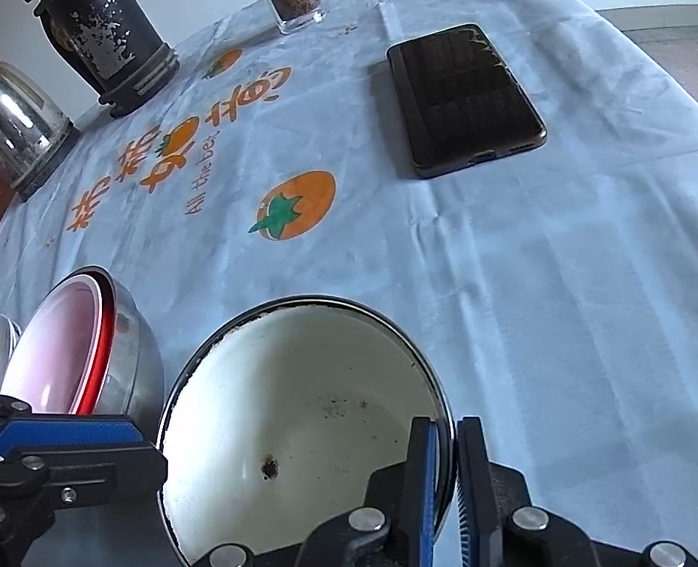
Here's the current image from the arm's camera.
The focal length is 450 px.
For the surface at [571, 380] versus the surface at [473, 233], closer to the camera is the surface at [571, 380].
In this image, the depth of the surface at [97, 57] is roughly 49 cm.
The photo places the surface at [375, 108] at a depth of 29 cm.
The surface at [70, 368] and the surface at [375, 108] sit about 26 cm from each other.
The estimated depth of the surface at [70, 368] from the camera is 23 cm.
Between the surface at [587, 362] and the surface at [349, 139], the one that comes first in depth is the surface at [587, 362].
